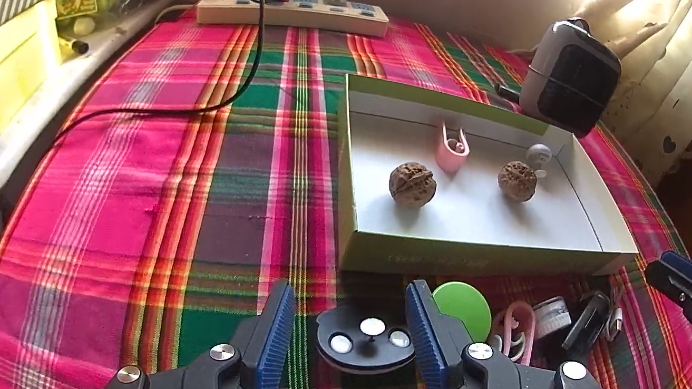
How far off is the pink-and-green plaid cloth at x=148, y=234 from the wrinkled brown walnut at x=411, y=182 (centimeters)? No need to be exact. Digits only.
15
Depth to the wrinkled brown walnut at x=411, y=182, please. (in centimeters) No need to be exact. Digits only.
19
How wide is the wrinkled brown walnut at x=411, y=182, for grasping purposes (centimeters)? No need to be exact. Digits only.
3
